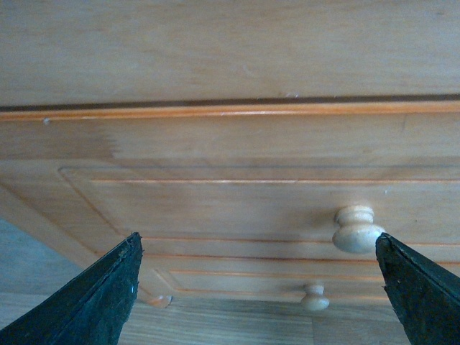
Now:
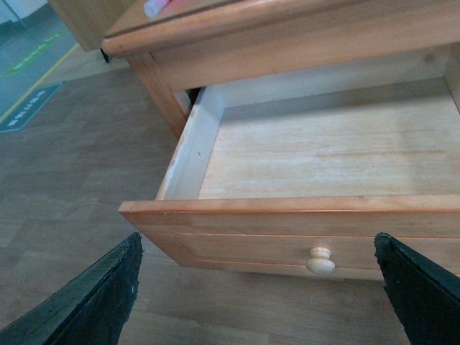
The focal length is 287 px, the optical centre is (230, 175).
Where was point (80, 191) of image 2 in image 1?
out of view
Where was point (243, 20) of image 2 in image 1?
out of view
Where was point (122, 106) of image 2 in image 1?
out of view
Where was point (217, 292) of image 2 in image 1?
out of view
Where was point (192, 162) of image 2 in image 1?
out of view
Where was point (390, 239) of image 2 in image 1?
on the gripper
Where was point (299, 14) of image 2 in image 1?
out of view
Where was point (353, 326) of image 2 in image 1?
out of view
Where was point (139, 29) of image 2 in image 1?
out of view
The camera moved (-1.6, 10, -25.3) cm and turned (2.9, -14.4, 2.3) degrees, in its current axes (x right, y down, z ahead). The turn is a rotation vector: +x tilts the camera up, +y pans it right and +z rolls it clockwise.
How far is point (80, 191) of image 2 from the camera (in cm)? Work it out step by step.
Match in image 1: out of view, so can't triangulate
Depth ~ 100.4 cm
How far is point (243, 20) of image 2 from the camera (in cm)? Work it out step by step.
Match in image 1: out of view, so can't triangulate
Depth ~ 28.6 cm
